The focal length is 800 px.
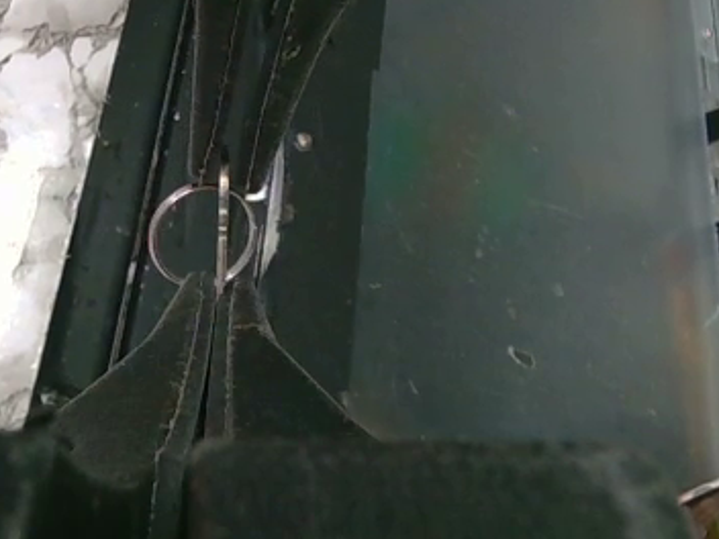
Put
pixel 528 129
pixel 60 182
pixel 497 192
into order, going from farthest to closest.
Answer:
pixel 528 129 → pixel 497 192 → pixel 60 182

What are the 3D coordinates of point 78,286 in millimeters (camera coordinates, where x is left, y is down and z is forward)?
(123, 8, 340)

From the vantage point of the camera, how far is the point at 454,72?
537mm

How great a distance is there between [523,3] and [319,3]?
0.53m

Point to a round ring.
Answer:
(221, 229)

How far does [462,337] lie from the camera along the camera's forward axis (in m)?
0.49

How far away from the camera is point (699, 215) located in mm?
708

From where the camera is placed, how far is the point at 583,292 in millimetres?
575

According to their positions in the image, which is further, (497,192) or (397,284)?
(497,192)

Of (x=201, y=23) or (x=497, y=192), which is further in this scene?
(x=497, y=192)

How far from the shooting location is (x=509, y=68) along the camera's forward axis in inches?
22.77

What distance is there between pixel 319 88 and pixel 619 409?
11.84 inches

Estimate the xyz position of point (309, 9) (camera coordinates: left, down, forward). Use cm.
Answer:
(0.8, -4.2, 12.5)

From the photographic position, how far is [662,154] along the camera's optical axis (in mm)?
692

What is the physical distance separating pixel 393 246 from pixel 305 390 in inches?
14.69

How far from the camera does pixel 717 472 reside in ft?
2.07

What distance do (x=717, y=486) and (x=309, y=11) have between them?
587mm

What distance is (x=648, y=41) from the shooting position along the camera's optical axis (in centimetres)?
72.5
